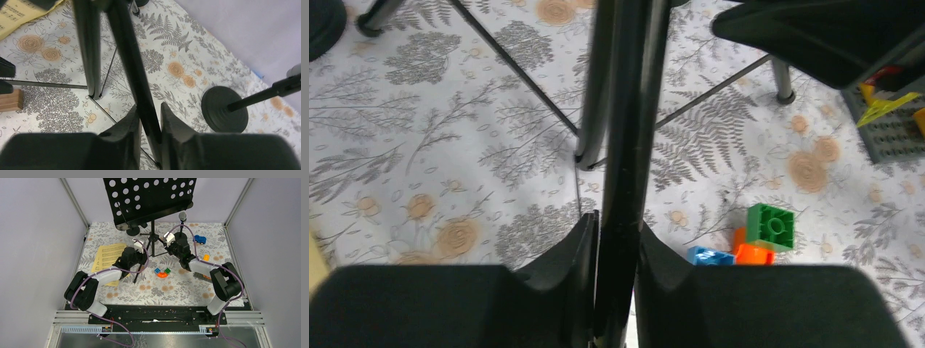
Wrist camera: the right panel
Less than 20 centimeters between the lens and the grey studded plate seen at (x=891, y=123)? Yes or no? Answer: no
